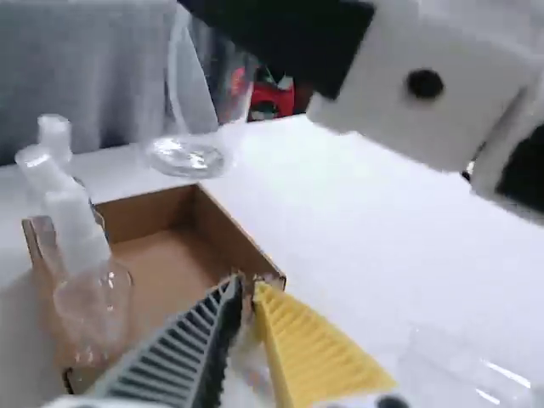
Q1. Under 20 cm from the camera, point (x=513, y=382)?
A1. Nope

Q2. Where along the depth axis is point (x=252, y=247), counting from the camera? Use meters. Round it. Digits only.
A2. 0.35

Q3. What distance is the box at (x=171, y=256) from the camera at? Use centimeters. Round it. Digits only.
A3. 38

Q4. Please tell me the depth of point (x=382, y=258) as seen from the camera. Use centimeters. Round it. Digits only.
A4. 41

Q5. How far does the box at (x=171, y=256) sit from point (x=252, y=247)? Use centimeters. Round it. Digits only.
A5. 9

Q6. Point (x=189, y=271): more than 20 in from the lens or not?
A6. Nope

